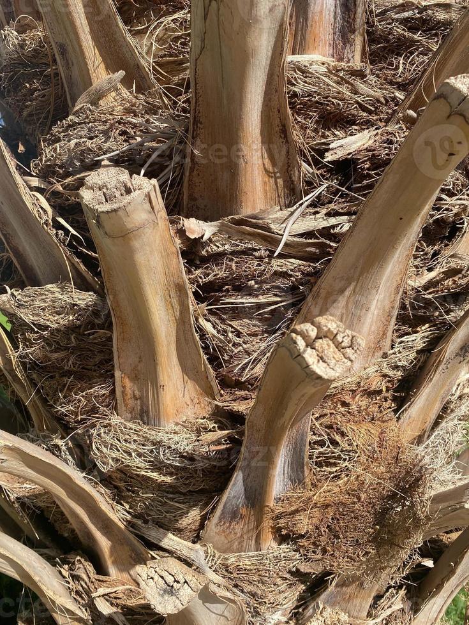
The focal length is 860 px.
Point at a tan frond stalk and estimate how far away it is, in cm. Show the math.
Position in the image: (146, 302)
Opposite edges: (115, 168), (175, 419)
Size in pixels = √((175 - 115)² + (419 - 168)²) = 258 px
True size ≈ 22.0 cm
Depth = focal length × true size / size in pixels = 860 × 22.0 / 258 = 73.3 cm
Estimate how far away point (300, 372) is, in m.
0.629
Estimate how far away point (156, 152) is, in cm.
82.5
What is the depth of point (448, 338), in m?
0.814
